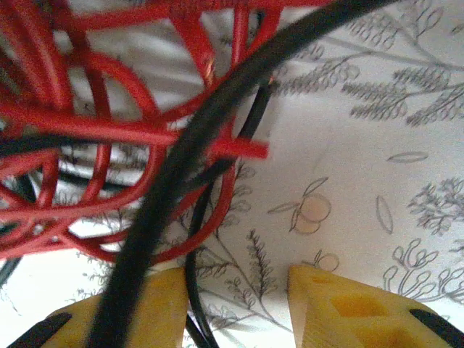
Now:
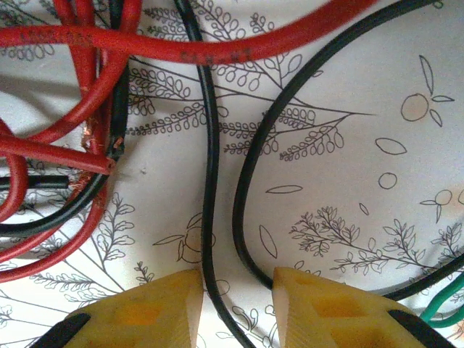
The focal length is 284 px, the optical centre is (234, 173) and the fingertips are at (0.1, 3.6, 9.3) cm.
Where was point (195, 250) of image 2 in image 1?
[309, 220]
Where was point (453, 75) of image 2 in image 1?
out of view
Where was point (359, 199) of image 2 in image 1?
out of view
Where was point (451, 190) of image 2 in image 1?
out of view
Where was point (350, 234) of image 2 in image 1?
out of view
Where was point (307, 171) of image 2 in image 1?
[434, 137]
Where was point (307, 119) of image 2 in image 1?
[441, 79]
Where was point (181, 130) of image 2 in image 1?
[310, 91]
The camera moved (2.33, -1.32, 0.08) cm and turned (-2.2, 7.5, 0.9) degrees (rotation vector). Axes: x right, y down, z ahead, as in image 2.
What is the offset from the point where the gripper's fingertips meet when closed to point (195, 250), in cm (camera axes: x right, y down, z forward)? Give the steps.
In image 1: (309, 220)
Lens distortion: small
Without the rotation = (309, 220) rotated by (2.2, -7.5, -0.9) degrees = (271, 207)
Parallax in x = 271 − 195 = 76 px
Pixels from centre = 271 − 234 = 37 px
Depth = (focal length × move right − pixels from centre × move ahead) / parallax = (284 × 2.33 − 37 × 0.08) / 76 = (661.72 − 2.96) / 76 = 658.76 / 76 = 8.7 cm
Right of the camera = (x − centre x) × depth / focal length = (195 − 234) × 8.7 / 284 = -1.2 cm
Down from the camera = (y − centre y) × depth / focal length = (250 − 173) × 8.7 / 284 = 2.4 cm
From the fingertips = (right, down, depth) − fingertips = (-1.2, 2.4, 8.7) − (0.1, 3.6, 9.3) = (-1.3, -1.2, -0.6) cm
Is that point where the fingertips would close? maybe
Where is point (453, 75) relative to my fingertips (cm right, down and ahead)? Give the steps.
In image 1: out of view, so can't triangulate
Estimated depth ≈ 7.8 cm
Right of the camera = (x − centre x) × depth / focal length = (453 − 234) × 7.8 / 284 = 6.0 cm
Down from the camera = (y − centre y) × depth / focal length = (75 − 173) × 7.8 / 284 = -2.7 cm
From the fingertips = (right, down, depth) − fingertips = (6.0, -2.7, 7.8) − (0.1, 3.6, 9.3) = (5.9, -6.3, -1.5) cm
Is that point where the fingertips would close? no
